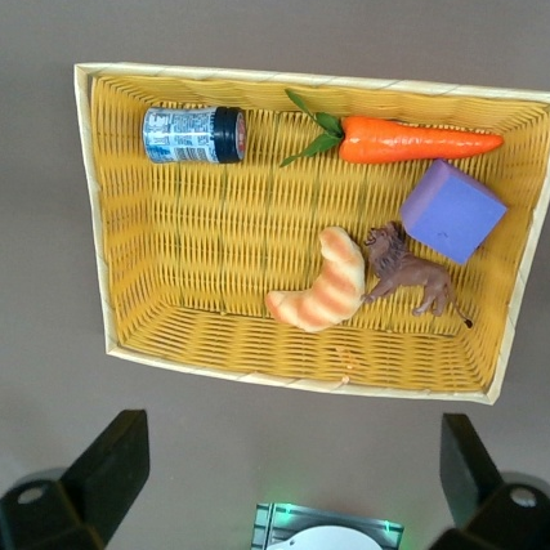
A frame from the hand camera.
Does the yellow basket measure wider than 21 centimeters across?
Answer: yes
